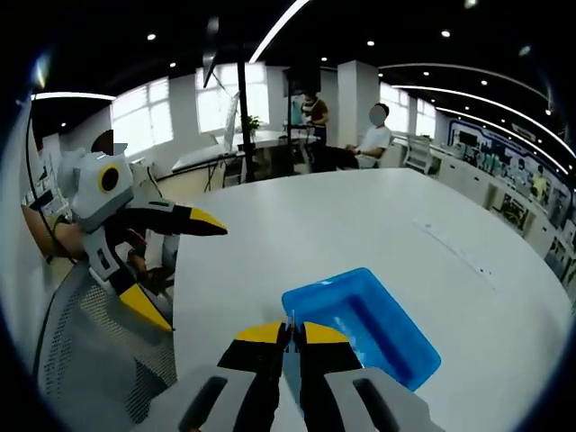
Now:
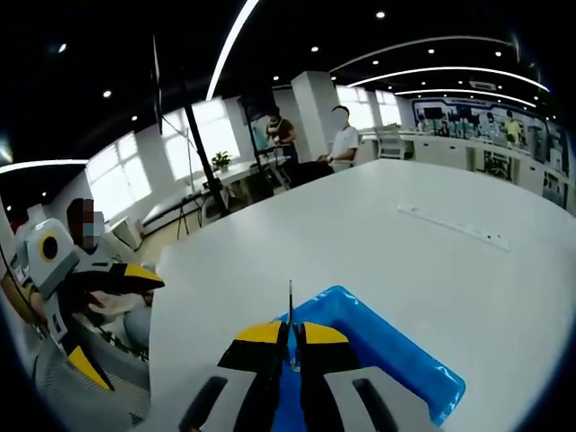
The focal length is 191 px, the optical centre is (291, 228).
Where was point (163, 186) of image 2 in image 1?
[186, 136]
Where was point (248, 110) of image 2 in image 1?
[292, 83]
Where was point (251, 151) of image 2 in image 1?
[283, 123]
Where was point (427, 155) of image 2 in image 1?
[451, 177]
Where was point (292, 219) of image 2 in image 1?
[321, 201]
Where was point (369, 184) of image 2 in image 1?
[393, 189]
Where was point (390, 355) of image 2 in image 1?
[390, 330]
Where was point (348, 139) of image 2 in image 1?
[380, 137]
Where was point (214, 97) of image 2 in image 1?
[258, 61]
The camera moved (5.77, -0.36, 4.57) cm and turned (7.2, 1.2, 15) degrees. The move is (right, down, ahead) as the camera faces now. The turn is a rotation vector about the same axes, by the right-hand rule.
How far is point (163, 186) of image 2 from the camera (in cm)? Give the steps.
In image 1: (186, 136)
Lens distortion: too large to triangulate
Depth by eye ≈ 333.8 cm
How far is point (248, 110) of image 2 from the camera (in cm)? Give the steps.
In image 1: (292, 83)
Lens distortion: too large to triangulate
Depth by eye ≈ 156.5 cm
